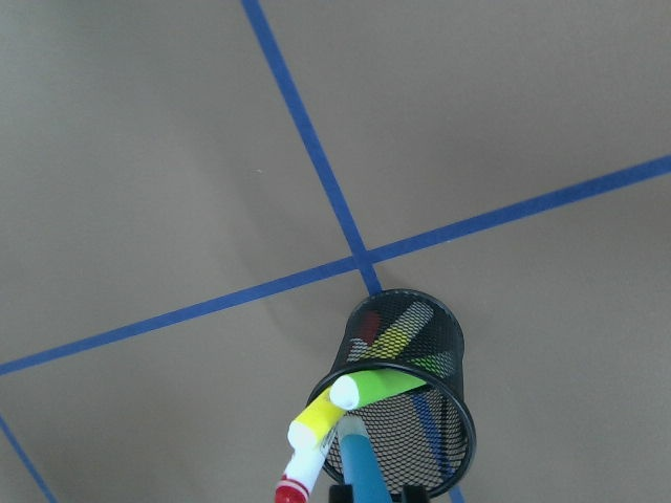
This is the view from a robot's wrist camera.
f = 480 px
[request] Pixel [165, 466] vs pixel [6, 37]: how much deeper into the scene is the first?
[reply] 4.3 in
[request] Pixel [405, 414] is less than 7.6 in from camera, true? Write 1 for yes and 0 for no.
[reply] 0
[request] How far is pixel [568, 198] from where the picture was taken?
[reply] 11.1 in
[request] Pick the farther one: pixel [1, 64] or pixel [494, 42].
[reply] Pixel [1, 64]
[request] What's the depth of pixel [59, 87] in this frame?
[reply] 13.0 in
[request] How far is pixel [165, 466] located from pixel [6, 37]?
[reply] 14.3 in
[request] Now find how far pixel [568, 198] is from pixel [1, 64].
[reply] 15.1 in
